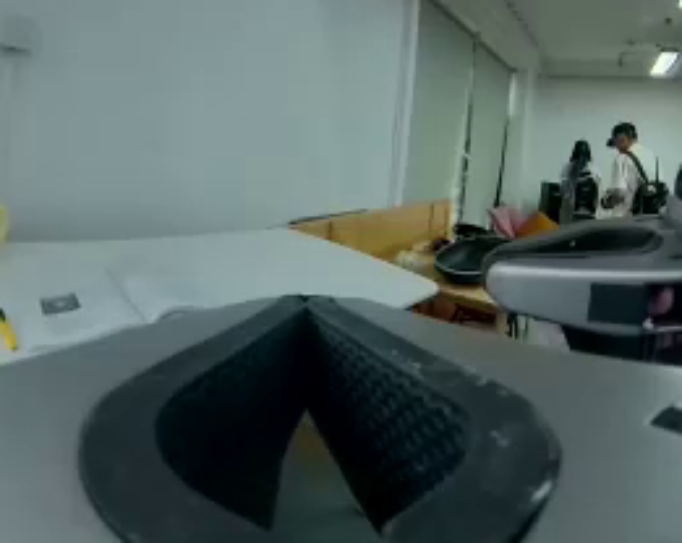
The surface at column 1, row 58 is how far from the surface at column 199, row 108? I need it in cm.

60.5

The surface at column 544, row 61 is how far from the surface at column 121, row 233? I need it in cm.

555.5

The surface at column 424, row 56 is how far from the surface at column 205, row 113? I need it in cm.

224.3

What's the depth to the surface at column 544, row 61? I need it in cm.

455.6

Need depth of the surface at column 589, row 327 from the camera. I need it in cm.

17.9

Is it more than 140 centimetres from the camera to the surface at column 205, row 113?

no

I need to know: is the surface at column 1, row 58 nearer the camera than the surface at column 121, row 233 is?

yes

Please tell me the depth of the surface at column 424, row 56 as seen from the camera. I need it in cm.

271.4

